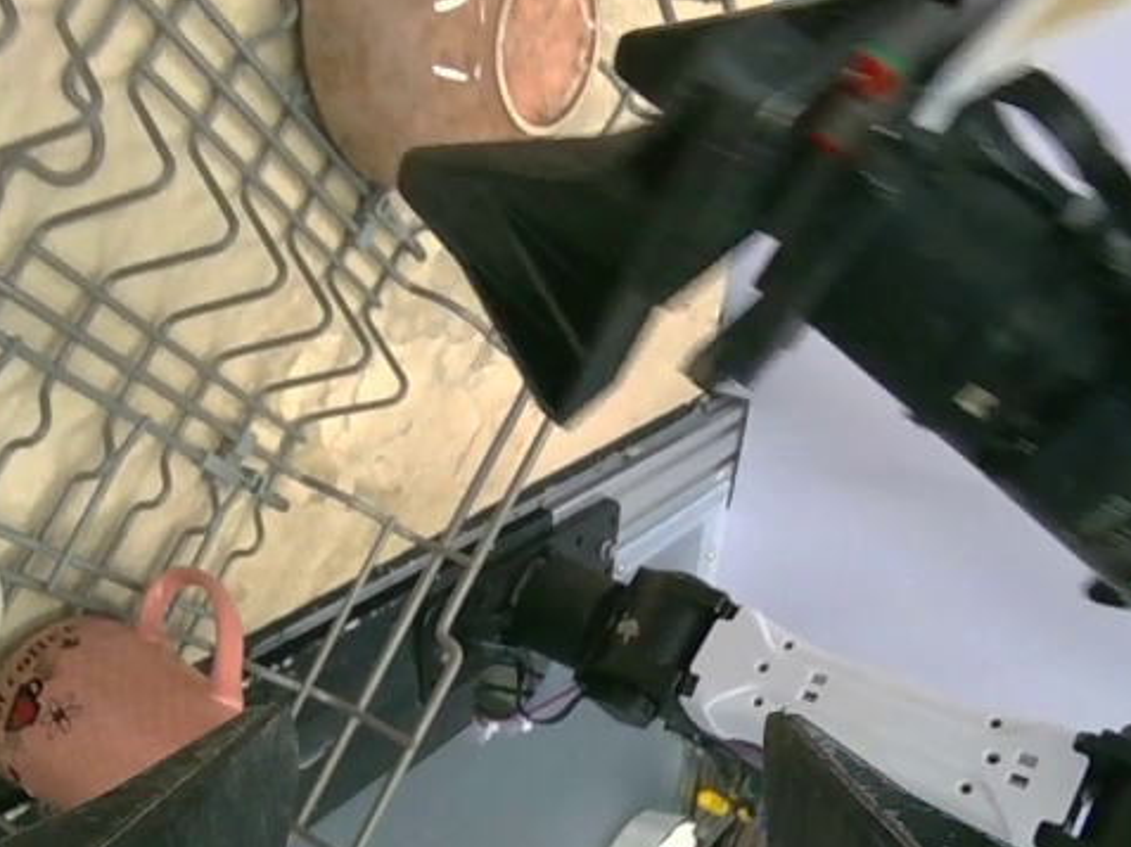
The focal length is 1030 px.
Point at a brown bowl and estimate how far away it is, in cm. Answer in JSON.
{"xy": [449, 62], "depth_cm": 36.1}
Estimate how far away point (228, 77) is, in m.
0.361
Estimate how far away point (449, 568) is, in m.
0.588
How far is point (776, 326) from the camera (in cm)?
22.8
